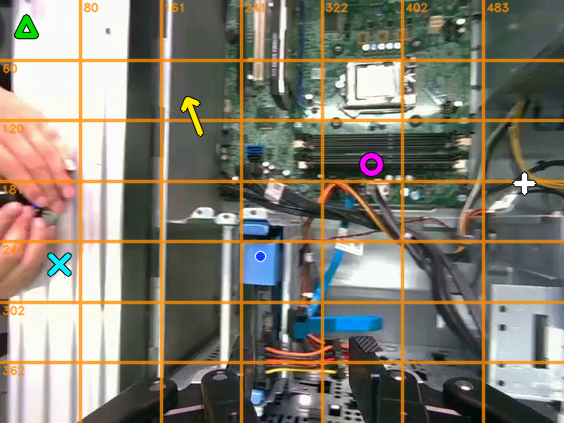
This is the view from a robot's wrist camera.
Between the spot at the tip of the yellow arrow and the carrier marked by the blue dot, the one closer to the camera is the carrier marked by the blue dot.
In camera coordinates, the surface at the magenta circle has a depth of 32 centimetres.
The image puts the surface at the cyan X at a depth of 44 centimetres.
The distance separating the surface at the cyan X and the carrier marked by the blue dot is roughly 34 centimetres.
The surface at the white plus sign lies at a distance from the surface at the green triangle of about 61 centimetres.
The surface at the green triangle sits 45 centimetres from the camera.
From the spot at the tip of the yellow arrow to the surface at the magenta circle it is 17 centimetres.
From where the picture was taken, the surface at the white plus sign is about 32 centimetres away.
